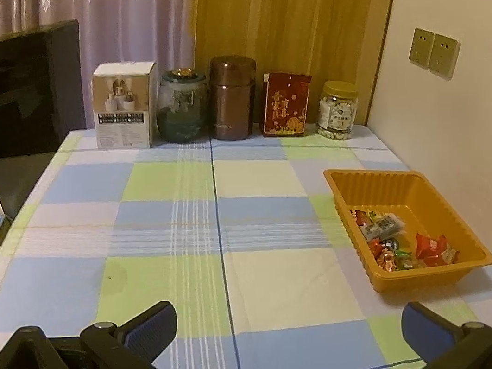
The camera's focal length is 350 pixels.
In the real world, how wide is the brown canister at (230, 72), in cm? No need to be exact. 11
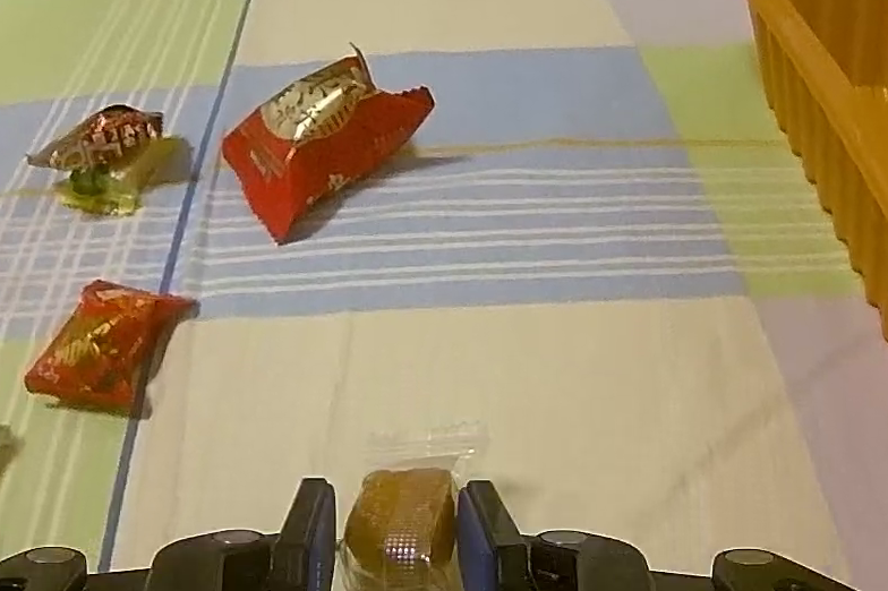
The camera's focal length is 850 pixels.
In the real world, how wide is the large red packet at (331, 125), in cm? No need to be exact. 4
